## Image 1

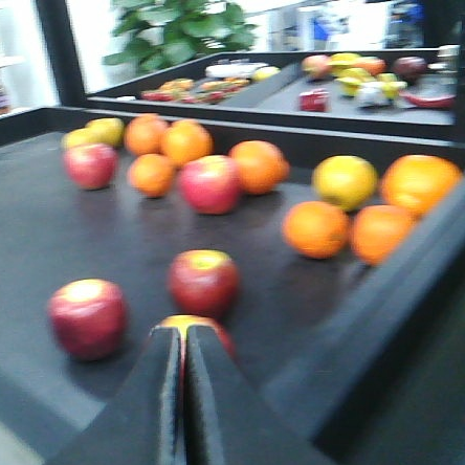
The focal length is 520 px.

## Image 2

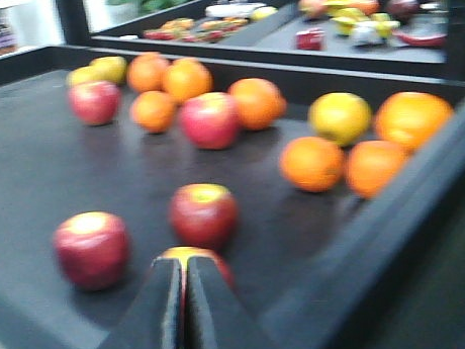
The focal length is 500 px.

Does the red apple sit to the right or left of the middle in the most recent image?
left
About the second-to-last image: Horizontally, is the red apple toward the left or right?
left
